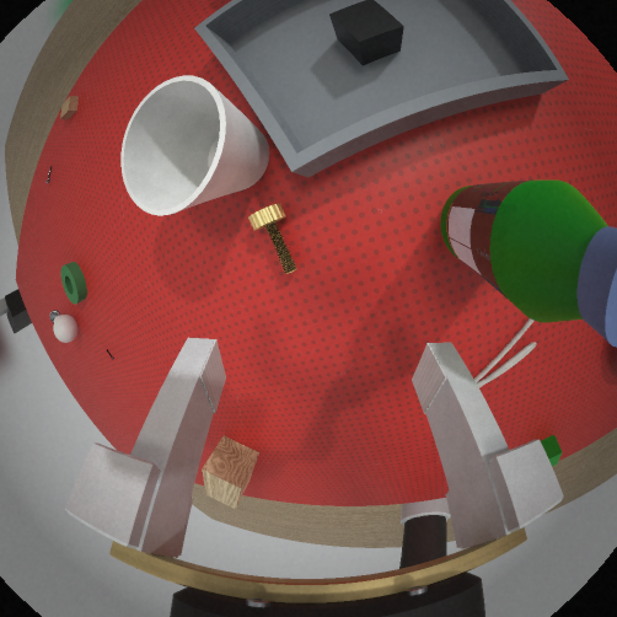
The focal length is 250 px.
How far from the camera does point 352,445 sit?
9.91 inches

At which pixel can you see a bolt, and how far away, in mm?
[275, 236], 160 mm

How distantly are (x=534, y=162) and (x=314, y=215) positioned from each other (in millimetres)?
174

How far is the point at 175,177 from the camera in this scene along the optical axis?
0.132 meters

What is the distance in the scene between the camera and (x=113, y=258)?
0.754ft

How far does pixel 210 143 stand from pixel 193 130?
0.075 ft

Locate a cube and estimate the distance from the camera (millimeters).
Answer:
(365,44), 82 millimeters

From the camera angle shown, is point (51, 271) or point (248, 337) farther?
point (51, 271)

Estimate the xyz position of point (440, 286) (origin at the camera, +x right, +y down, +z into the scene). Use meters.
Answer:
(0.095, -0.015, 0.161)

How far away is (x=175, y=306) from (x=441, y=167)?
0.863 feet

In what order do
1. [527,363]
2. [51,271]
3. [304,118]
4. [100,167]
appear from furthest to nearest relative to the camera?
1. [51,271]
2. [100,167]
3. [527,363]
4. [304,118]

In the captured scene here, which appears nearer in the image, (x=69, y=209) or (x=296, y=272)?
(x=296, y=272)

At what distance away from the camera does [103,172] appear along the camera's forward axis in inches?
7.27

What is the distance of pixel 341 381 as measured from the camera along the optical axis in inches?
8.50

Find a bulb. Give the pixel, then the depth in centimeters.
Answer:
[64, 326], 28.9 centimeters

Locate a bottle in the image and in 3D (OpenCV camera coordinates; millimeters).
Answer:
(542, 255), at (71, -16, 50)

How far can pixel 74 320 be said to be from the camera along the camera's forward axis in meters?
0.316

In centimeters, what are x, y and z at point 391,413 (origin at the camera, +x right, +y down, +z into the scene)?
(8.2, 10.2, 21.8)

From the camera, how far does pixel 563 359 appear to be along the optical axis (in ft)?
0.483

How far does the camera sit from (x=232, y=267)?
0.640ft

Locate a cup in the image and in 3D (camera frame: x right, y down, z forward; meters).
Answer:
(187, 148), at (-0.083, -0.113, 0.134)

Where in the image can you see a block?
(229,471)

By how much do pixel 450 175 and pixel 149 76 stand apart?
285mm
